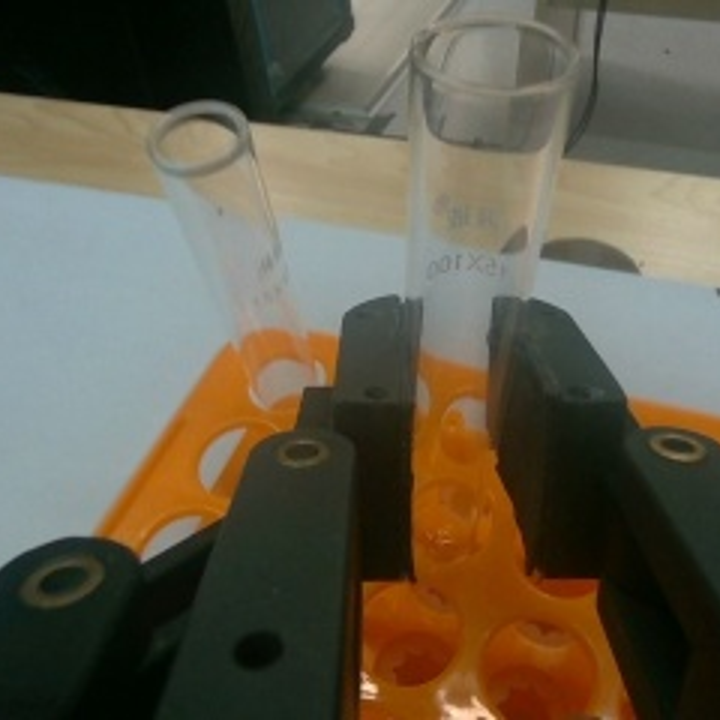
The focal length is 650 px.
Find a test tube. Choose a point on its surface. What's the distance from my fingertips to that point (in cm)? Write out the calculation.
Where the fingertips would meet: at (455, 397), depth ≈ 11.2 cm
Test tube: at (199, 139), depth ≈ 9.7 cm
Forward = object depth − fingertip depth = 9.7 − 11.2 = -1.5 cm
Right of the fingertips ≈ -3.9 cm
Down from the fingertips ≈ -3.9 cm
Total distance = √(forward² + right² + down²) = √((-1.5)² + (-3.9)² + (-3.9)²) = 5.7 cm
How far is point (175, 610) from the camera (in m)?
0.07
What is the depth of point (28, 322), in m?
0.24
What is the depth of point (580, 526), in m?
0.08
